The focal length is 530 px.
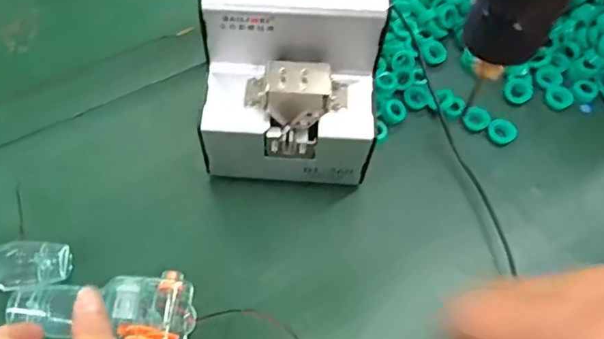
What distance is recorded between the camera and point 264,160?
1.318 feet

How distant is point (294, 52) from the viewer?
39.1cm

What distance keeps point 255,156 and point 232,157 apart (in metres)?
0.017

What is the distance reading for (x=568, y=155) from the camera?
473 mm

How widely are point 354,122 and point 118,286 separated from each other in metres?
0.202

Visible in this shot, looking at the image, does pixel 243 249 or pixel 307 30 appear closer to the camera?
pixel 307 30

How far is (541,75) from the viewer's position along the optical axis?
19.88 inches

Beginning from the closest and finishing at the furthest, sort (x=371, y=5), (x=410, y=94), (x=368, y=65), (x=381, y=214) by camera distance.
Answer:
(x=371, y=5)
(x=368, y=65)
(x=381, y=214)
(x=410, y=94)

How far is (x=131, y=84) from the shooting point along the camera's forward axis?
19.12 inches

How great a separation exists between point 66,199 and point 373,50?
0.280 metres

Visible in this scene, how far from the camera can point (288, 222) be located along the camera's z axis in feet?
1.488

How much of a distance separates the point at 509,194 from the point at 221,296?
0.248 meters

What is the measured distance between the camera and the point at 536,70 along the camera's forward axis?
505 millimetres

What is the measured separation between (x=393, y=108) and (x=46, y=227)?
1.011ft

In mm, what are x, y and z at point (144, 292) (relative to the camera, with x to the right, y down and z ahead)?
(-110, 85, 368)

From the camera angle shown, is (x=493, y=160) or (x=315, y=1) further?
(x=493, y=160)

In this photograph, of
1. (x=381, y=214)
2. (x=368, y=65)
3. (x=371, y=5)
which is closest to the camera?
(x=371, y=5)

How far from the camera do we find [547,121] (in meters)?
0.482

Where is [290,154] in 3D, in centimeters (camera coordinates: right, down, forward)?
(-0.9, -1.1, 39.5)

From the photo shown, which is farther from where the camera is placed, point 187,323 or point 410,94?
point 410,94

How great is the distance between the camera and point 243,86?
38.6 centimetres

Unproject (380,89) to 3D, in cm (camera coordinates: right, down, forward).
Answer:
(6.9, -7.3, 48.3)

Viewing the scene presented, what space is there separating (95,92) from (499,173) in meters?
0.361
